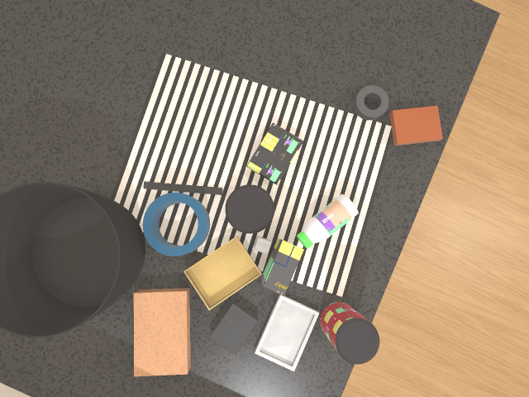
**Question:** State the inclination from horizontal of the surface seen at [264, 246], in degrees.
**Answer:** 0

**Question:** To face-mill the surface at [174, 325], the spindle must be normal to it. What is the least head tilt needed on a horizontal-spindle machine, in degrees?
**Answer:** 90

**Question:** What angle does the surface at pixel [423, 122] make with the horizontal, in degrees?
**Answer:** 0

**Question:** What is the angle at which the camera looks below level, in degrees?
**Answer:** 85

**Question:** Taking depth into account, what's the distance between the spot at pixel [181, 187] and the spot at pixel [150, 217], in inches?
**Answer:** 3

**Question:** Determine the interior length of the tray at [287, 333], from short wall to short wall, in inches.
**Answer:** 4

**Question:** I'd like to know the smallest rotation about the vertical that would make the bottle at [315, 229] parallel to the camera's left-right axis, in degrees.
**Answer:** 38

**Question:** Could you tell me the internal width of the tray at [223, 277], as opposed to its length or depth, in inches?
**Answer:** 3

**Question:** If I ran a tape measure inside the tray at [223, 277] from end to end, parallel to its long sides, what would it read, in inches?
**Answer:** 4

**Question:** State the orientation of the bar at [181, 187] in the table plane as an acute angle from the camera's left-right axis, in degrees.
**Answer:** 5

